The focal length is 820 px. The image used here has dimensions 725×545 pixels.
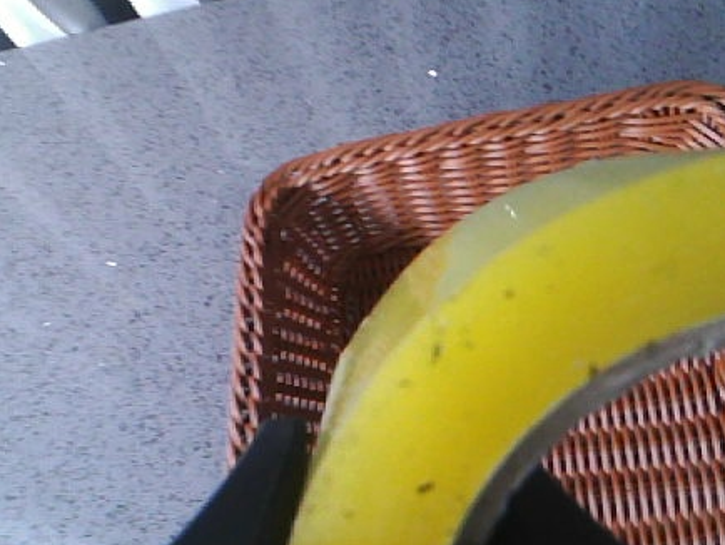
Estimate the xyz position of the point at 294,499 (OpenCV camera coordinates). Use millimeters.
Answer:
(-8, 25, 93)

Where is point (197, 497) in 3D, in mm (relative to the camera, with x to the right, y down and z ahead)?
(-84, 114, 426)

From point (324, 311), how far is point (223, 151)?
15.5 cm

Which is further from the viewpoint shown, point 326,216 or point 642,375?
point 326,216

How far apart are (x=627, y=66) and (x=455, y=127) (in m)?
0.138

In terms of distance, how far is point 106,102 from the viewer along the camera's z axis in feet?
1.895

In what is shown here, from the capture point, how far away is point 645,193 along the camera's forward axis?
73mm

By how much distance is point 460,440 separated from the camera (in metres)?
0.076

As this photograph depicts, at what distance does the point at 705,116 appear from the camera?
1.217 ft

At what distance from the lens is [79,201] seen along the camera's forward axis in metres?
0.542

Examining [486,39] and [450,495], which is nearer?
[450,495]

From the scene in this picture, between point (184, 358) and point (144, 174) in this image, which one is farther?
point (144, 174)

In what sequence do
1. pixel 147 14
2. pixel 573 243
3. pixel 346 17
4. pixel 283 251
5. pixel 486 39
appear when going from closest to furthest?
pixel 573 243
pixel 283 251
pixel 486 39
pixel 346 17
pixel 147 14

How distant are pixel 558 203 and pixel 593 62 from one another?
17.10 inches

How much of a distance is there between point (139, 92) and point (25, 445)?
246 millimetres

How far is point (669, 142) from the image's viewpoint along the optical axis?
15.31 inches

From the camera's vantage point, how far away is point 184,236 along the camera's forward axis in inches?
19.87

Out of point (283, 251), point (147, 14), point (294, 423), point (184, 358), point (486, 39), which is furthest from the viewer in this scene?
point (147, 14)

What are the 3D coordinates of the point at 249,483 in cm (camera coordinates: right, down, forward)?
(-1.2, 2.3, 8.9)

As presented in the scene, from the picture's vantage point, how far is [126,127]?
22.07 inches

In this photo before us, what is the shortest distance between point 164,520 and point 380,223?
188 millimetres

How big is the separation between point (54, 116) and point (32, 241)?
102 millimetres

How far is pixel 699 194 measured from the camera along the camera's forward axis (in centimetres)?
7.2
